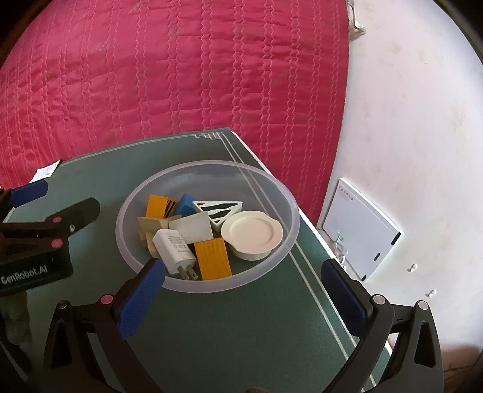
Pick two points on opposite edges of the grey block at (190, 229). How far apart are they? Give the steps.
Actual span ≈ 2.9 cm
Edges: (187, 216), (194, 243)
Apparent span = √((194 − 187)² + (243 − 216)²) = 28 px
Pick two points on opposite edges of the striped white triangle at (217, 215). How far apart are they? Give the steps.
Actual span ≈ 3.4 cm
Edges: (217, 201), (217, 231)
Apparent span = 231 − 201 = 30 px
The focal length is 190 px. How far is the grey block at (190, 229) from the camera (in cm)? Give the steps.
Distance = focal length × actual span ÷ apparent span = 190 × 2.9 ÷ 28 = 19.7 cm
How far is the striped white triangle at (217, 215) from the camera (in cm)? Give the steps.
Distance = focal length × actual span ÷ apparent span = 190 × 3.4 ÷ 30 = 21.5 cm
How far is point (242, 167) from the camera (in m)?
0.300
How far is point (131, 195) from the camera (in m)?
0.228
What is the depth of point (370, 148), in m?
0.593
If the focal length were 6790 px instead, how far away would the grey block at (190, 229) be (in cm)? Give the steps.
Distance = focal length × actual span ÷ apparent span = 6790 × 2.9 ÷ 28 = 703.2 cm
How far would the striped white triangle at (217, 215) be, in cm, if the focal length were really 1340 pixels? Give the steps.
Distance = focal length × actual span ÷ apparent span = 1340 × 3.4 ÷ 30 = 151.9 cm
